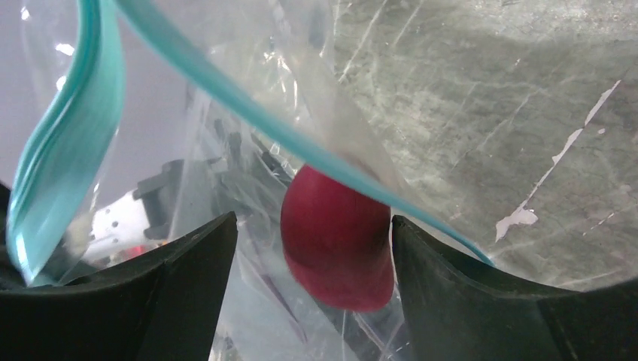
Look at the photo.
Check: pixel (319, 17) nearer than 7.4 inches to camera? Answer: no
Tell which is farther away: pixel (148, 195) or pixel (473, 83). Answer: pixel (148, 195)
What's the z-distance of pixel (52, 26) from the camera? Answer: 17.7 inches
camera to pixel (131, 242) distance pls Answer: 14.1 inches
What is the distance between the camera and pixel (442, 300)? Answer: 3.2 inches
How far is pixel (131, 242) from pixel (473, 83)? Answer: 14.5 inches
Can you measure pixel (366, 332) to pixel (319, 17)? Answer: 12.8 inches
